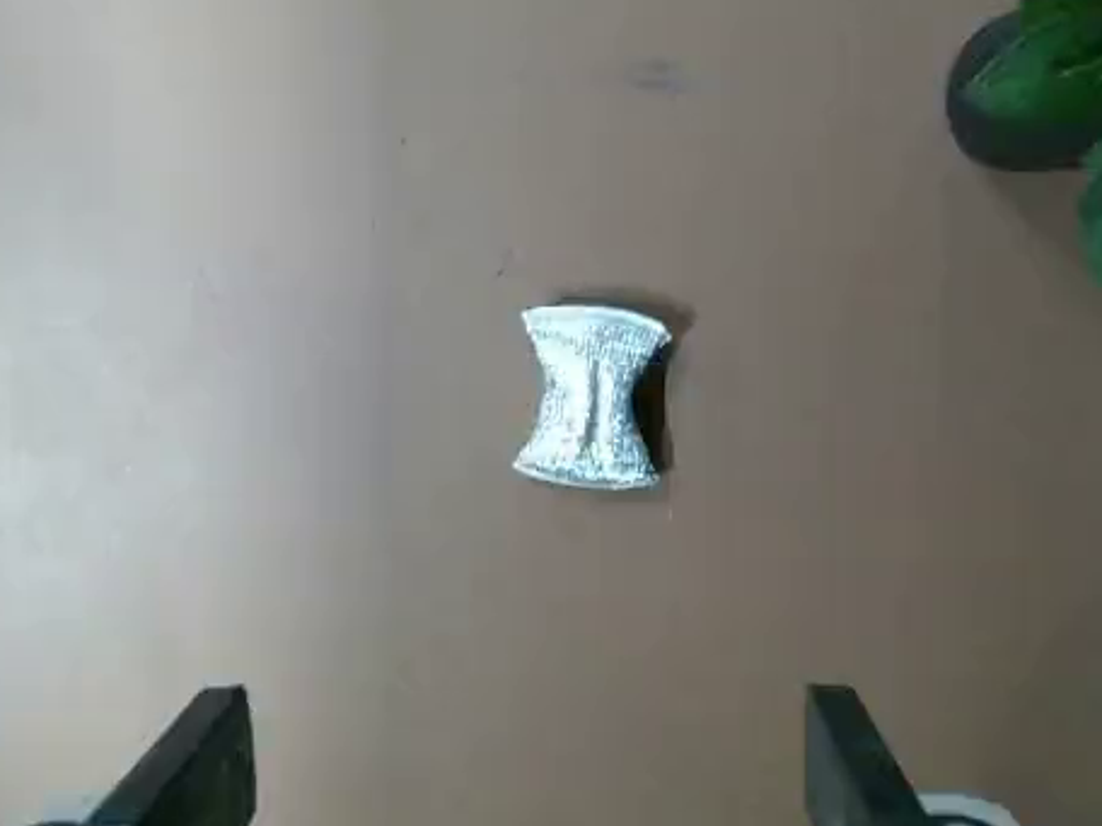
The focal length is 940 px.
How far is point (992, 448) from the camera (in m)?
0.615
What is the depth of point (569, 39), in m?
0.573
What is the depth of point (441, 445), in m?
0.617
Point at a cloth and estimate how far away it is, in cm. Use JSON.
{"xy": [593, 397], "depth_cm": 58.6}
